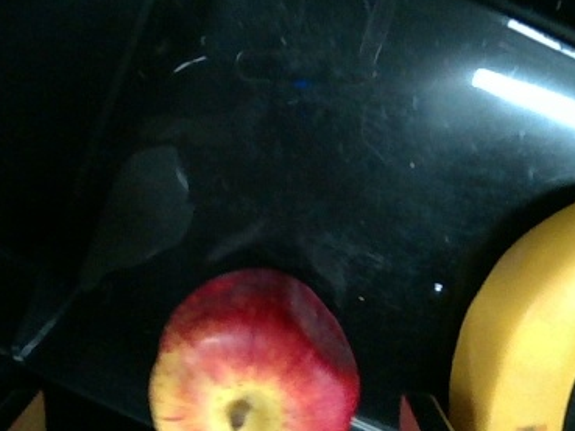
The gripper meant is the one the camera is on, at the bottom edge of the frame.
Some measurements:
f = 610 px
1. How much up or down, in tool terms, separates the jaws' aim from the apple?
Up 0.3 cm.
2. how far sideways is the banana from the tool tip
Right 11.0 cm.
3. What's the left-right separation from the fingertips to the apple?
Right 0.8 cm.
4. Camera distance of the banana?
Roughly 20.1 cm.
